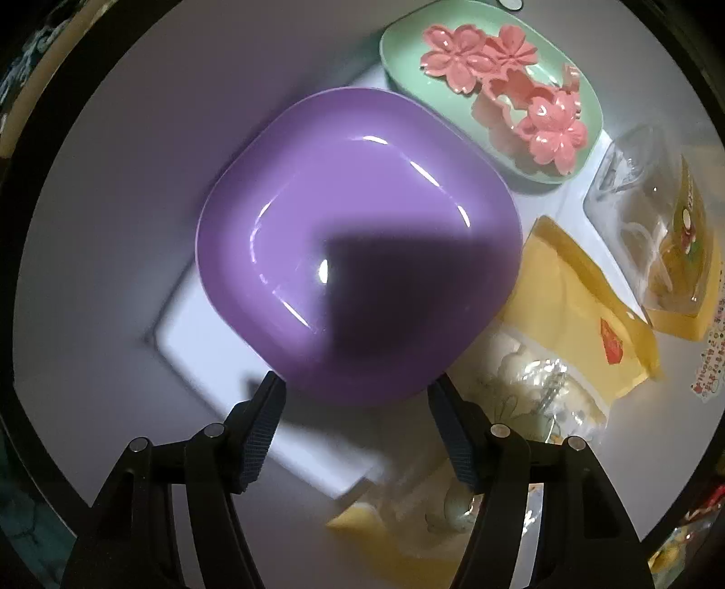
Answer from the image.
I want to know how far the purple plate located at column 358, row 245 is from the camera. (Unit: cm) Roughly is fine. Number only. Answer: 12
How far is the purple plate located at column 358, row 245 located from the green plate located at column 408, row 68? (Unit: cm) Roughly is fine. Number only. Answer: 11
From this vantage point, how far off is the green plate located at column 408, row 68? (Unit: cm) Roughly is fine. Number only. Answer: 11
